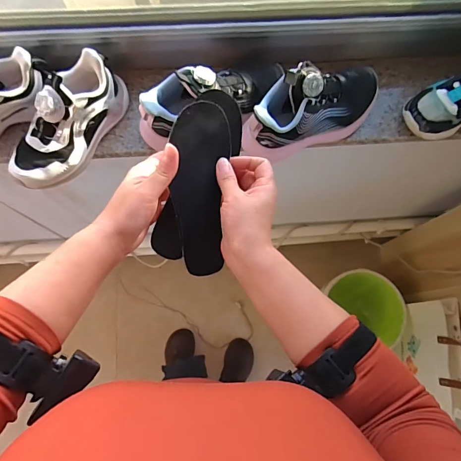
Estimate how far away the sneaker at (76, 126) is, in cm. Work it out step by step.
Edges: (105, 59), (14, 178)
Actual size across the line of sight ~ 20.3 cm
Size in the image = sqrt((105 - 14)**2 + (178 - 59)**2) = 150 px
Focal length ~ 360 px
Distance from the camera = focal length * actual size / size in the image = 360 * 20.3 / 150 = 48.7 cm
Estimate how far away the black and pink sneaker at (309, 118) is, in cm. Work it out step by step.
Edges: (242, 126), (377, 82)
Actual size across the line of sight ~ 19.8 cm
Size in the image = sqrt((377 - 242)**2 + (126 - 82)**2) = 142 px
Distance from the camera = focal length * actual size / size in the image = 360 * 19.8 / 142 = 50.2 cm
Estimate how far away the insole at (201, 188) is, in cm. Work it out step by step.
Edges: (199, 99), (199, 275)
Actual size across the line of sight ~ 20.2 cm
Size in the image = 275 - 99 = 176 px
Distance from the camera = focal length * actual size / size in the image = 360 * 20.2 / 176 = 41.3 cm
